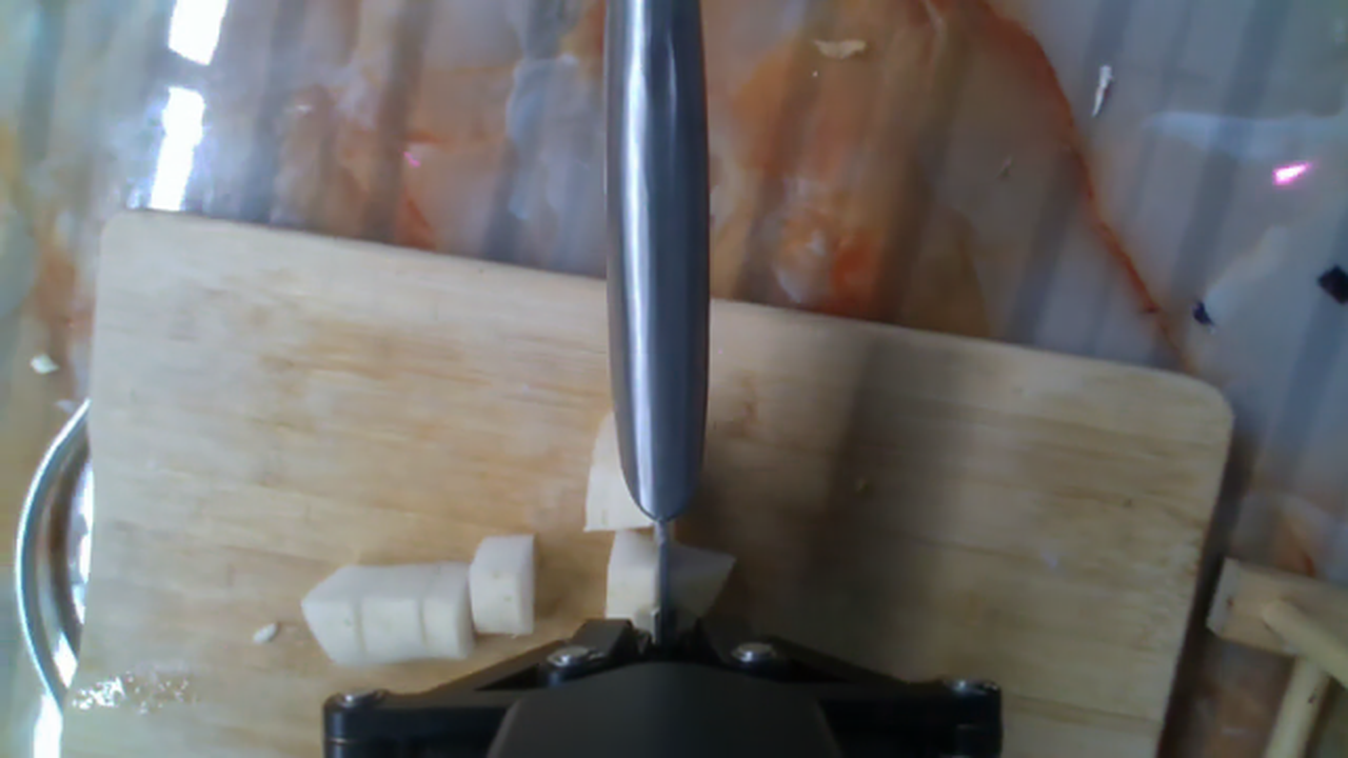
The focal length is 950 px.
If you stood in front of the camera looking at it, would the wooden cutting board at pixel x=352, y=388 be on your right?
=> yes
Does dragging the wooden cutting board at pixel x=352, y=388 leftward take it away from the middle of the image?
=> yes
